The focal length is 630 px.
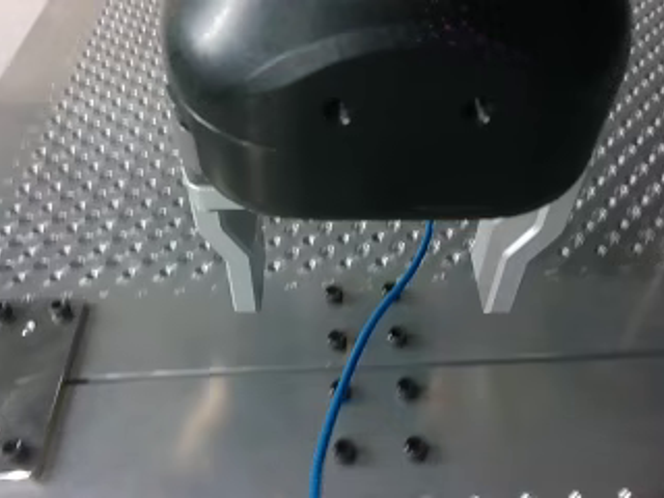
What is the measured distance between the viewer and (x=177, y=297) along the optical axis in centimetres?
33.4

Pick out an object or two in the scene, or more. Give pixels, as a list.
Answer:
- blue cable (360,347)

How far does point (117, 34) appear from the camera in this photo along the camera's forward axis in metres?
0.556

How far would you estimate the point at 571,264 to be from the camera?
1.132 ft

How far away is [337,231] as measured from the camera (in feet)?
1.210

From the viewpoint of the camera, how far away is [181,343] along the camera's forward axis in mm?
312

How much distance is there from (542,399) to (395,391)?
6.6 centimetres

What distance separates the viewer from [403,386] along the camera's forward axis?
0.288 metres

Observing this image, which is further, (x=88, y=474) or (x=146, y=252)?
(x=146, y=252)

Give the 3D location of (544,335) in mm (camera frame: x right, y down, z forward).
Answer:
(105, 42, 311)

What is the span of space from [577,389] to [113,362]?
0.720 feet

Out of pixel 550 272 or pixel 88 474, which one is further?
pixel 550 272

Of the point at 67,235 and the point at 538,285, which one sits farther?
the point at 67,235

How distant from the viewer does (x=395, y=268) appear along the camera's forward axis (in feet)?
1.134

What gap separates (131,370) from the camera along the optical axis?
0.301 meters

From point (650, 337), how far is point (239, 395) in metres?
0.200

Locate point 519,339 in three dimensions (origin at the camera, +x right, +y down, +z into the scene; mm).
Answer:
(92, 44, 309)

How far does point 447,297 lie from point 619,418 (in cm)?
9.7
